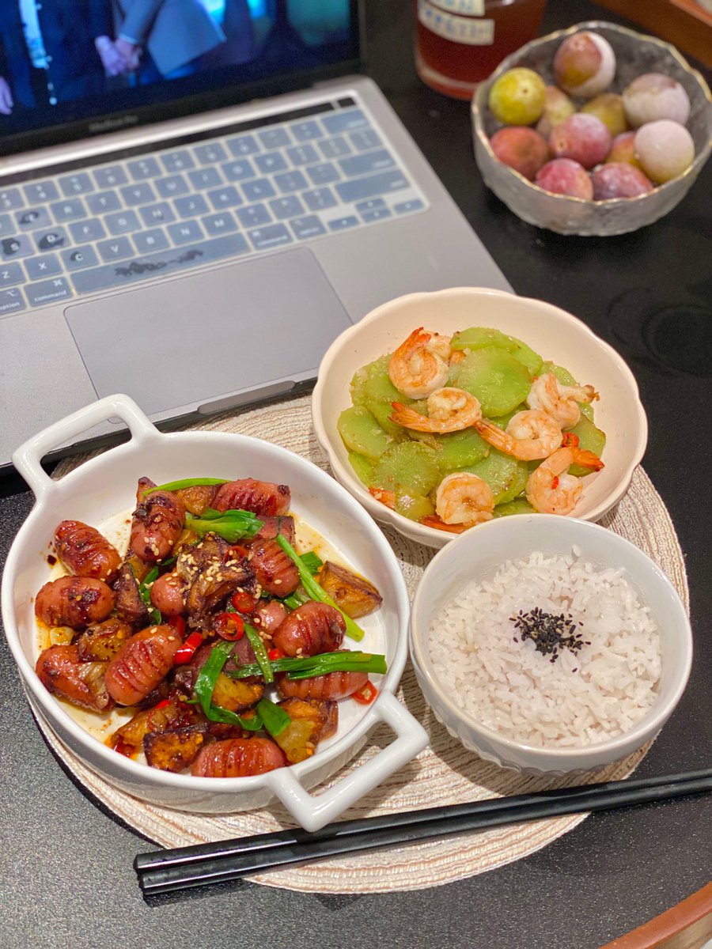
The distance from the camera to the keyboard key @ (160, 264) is 71 cm.
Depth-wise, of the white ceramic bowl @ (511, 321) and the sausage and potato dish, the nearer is the sausage and potato dish.
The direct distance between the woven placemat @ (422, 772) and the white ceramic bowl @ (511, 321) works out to 23 cm.
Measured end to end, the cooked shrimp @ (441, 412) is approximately 4 cm.
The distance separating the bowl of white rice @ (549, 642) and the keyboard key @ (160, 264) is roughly 28 cm.
